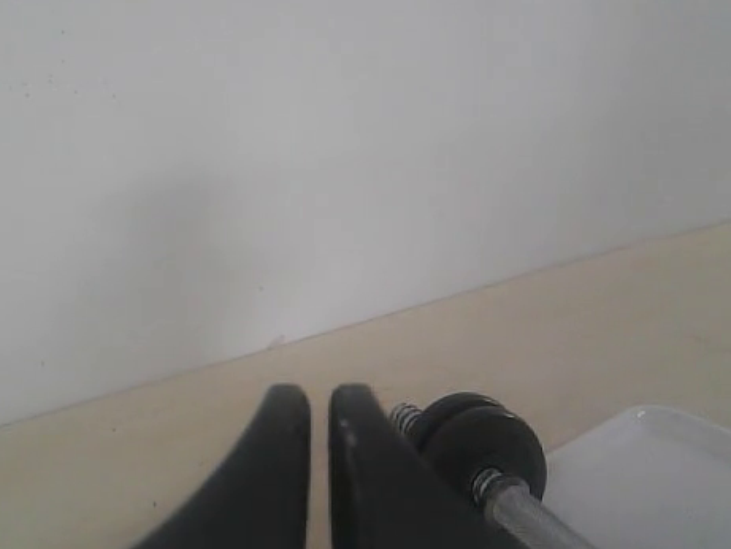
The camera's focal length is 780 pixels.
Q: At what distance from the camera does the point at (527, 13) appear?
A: 75.0 centimeters
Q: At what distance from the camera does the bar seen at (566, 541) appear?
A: 37.8 centimeters
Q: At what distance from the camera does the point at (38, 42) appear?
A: 57.2 centimeters
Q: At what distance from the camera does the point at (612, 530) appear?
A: 49.5 centimeters
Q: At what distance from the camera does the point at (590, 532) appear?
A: 49.5 centimeters
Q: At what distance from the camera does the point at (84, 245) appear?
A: 63.0 centimeters
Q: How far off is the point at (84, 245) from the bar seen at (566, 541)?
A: 43.7 centimeters
